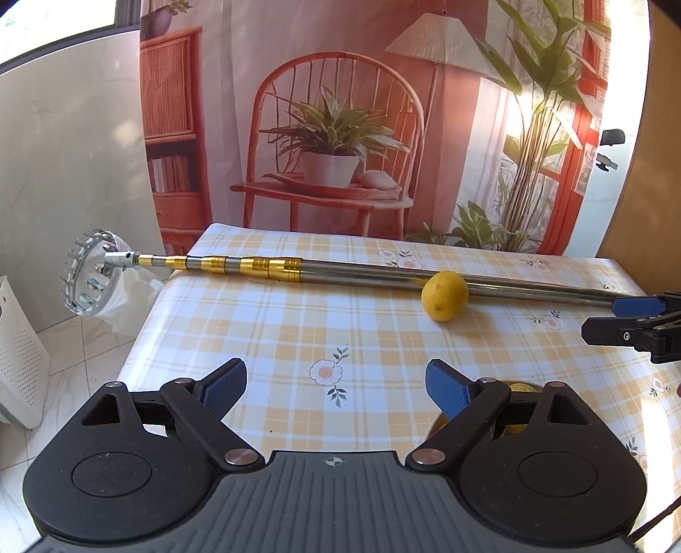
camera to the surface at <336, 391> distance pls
0.279m
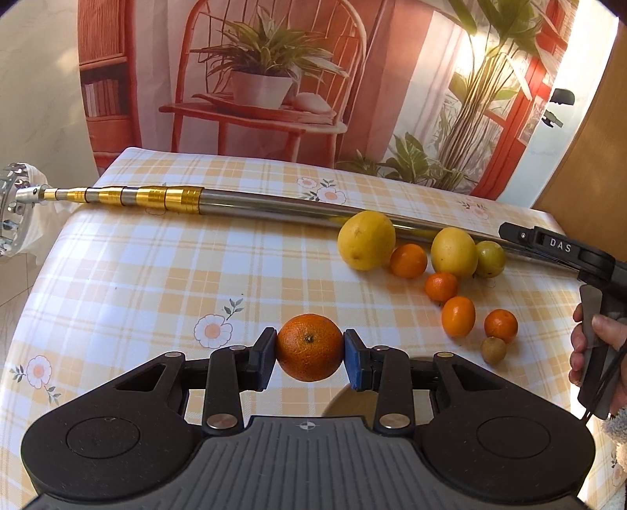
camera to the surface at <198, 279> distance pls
0.252m
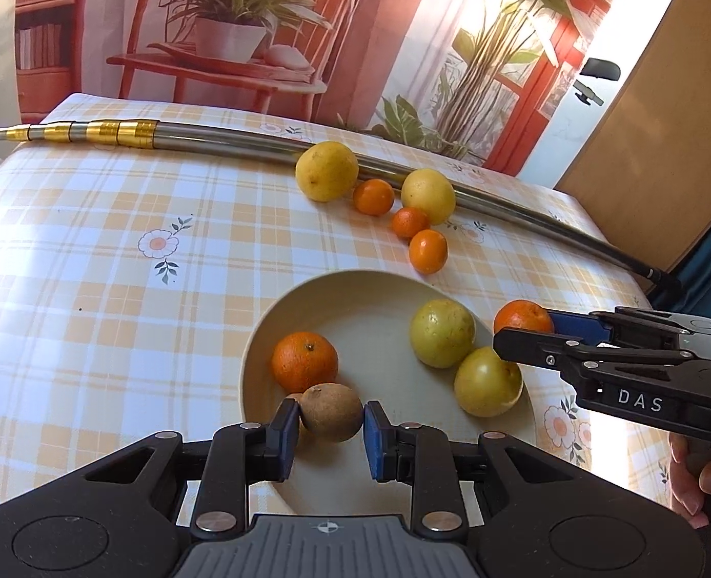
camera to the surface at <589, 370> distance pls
0.138m
